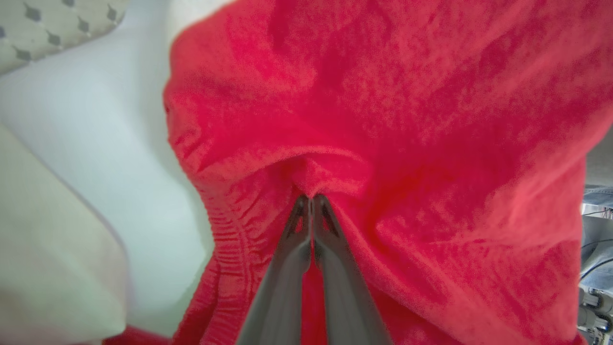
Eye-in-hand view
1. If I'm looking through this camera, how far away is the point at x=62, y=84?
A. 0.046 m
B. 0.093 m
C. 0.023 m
B
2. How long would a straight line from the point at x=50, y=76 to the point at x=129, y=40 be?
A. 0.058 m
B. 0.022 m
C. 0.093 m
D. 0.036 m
D
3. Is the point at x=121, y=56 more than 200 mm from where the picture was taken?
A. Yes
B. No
B
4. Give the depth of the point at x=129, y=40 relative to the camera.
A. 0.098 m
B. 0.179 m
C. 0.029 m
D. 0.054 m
A
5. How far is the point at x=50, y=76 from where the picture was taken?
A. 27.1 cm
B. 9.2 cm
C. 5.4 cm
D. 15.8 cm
B
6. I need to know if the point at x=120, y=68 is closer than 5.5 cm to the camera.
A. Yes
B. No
B
